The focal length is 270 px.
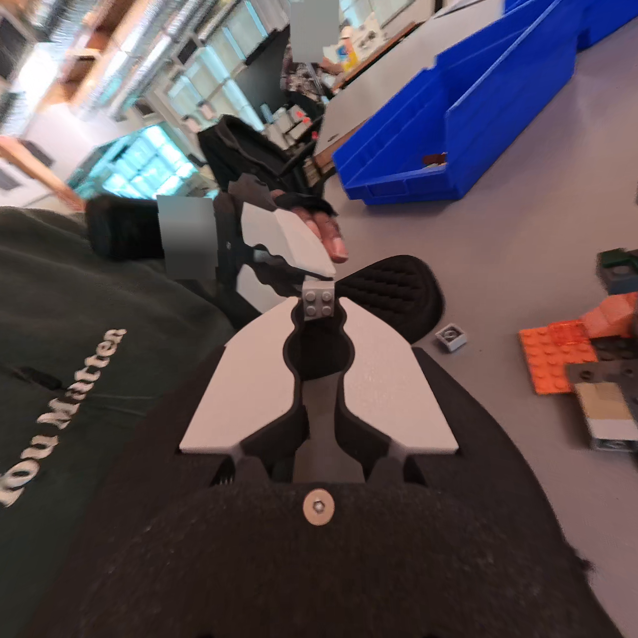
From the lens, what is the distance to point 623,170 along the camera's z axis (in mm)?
233

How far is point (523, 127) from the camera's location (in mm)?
351

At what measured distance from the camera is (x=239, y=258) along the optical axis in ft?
0.693

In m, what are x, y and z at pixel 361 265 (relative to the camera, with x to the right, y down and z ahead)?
(0.058, -0.073, 0.370)

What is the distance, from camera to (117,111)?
4.765 metres

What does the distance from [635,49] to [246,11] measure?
692.9cm

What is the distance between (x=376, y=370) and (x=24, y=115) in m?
5.447

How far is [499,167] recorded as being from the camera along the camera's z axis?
1.099 feet

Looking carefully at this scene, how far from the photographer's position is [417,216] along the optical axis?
371 mm

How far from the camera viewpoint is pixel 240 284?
207mm

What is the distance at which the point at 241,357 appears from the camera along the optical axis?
90 millimetres

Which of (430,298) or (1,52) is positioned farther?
(1,52)

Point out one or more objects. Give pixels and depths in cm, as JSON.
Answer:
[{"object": "blue bin", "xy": [483, 138], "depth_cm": 31.3}, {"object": "orange studded plate", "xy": [556, 359], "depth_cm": 16.7}, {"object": "tan block", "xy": [604, 410], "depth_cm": 13.2}]

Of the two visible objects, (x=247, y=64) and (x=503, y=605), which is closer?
(x=503, y=605)

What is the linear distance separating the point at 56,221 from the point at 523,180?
0.504 meters

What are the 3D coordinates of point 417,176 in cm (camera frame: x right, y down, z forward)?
(12.3, -17.7, 33.4)

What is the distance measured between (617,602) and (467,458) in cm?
12.7

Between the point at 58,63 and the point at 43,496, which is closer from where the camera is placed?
the point at 43,496
